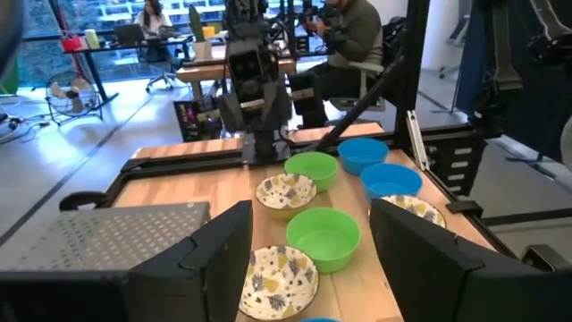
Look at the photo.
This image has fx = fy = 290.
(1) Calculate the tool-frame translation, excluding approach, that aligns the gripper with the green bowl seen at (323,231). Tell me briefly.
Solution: Move 5.2cm right and 24.0cm down.
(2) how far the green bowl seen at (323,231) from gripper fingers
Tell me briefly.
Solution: That's about 43.4cm.
